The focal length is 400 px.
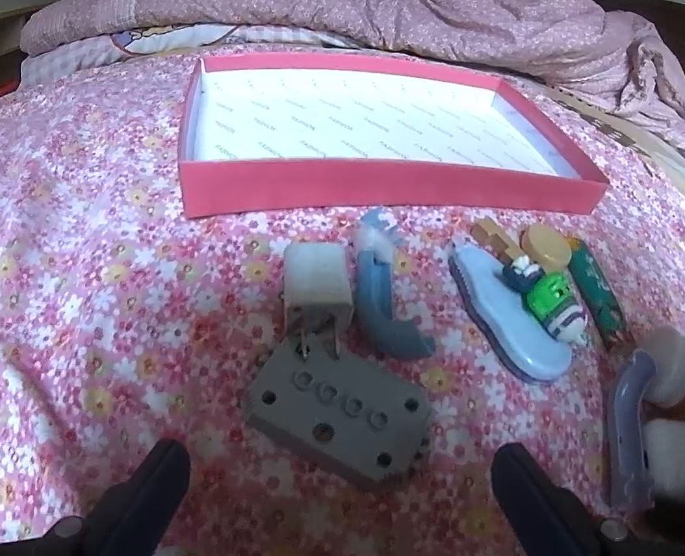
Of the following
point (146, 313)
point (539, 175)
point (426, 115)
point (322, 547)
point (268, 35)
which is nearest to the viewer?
point (322, 547)

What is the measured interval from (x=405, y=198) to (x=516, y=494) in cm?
16.4

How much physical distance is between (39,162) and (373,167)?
0.699 feet

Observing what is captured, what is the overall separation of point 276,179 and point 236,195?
0.82 inches

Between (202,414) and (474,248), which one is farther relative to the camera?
(474,248)

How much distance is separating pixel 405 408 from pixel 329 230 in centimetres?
9.9

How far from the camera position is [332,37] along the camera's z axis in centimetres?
72.9

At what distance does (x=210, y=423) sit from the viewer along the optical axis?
0.13 m

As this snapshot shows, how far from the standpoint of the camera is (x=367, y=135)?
269 millimetres

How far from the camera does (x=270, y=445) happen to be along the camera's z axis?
0.13 m

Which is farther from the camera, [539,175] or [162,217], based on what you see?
[539,175]

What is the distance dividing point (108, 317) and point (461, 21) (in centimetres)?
84.9

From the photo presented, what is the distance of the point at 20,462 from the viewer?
0.10 meters

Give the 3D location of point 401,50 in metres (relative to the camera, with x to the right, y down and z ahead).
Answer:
(0.124, -0.491, 0.748)

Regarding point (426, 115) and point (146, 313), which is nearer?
point (146, 313)

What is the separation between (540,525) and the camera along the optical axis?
2.75 inches

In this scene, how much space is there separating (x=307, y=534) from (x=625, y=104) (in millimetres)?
1097

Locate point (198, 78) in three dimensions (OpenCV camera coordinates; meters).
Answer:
(-0.106, -0.154, 0.261)

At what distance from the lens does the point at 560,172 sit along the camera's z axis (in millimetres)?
287

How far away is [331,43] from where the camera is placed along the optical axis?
2.420 ft

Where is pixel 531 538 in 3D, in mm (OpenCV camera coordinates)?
(46, 60, 72)

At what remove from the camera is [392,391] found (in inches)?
5.48

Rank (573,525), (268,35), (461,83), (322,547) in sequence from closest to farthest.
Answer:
(573,525) → (322,547) → (461,83) → (268,35)
